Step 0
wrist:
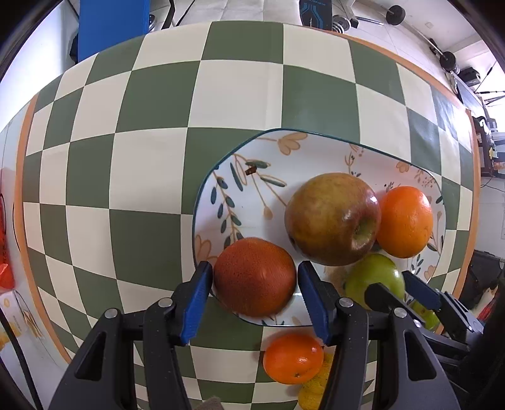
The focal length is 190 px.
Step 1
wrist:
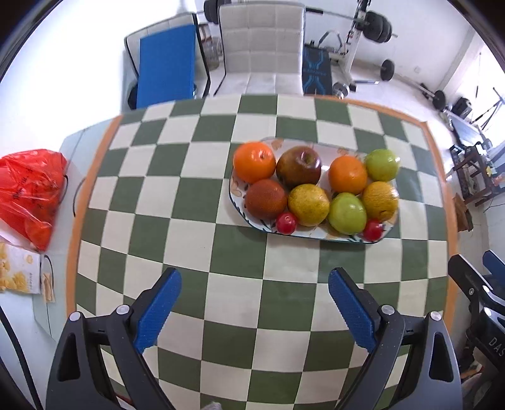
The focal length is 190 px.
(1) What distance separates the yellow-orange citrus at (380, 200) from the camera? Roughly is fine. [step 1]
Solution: 22 cm
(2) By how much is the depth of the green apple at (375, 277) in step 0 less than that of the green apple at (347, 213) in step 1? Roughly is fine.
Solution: 10 cm
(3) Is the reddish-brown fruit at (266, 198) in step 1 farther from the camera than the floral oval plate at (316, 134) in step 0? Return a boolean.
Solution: True
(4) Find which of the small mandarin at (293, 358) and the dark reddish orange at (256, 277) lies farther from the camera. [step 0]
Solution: The small mandarin
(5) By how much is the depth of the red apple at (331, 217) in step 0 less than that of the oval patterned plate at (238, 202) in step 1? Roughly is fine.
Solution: 17 cm
